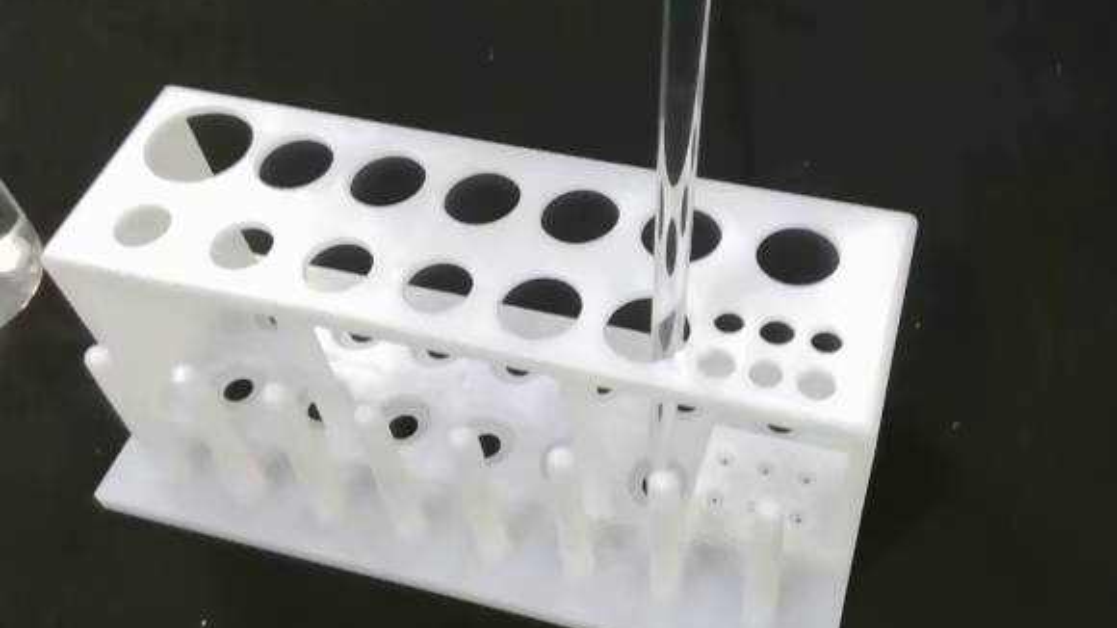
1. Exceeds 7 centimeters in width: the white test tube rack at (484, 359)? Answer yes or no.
yes
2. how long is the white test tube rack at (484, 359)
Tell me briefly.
About 22.7 centimeters.
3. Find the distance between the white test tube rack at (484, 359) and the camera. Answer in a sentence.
It's about 29.7 centimeters away.
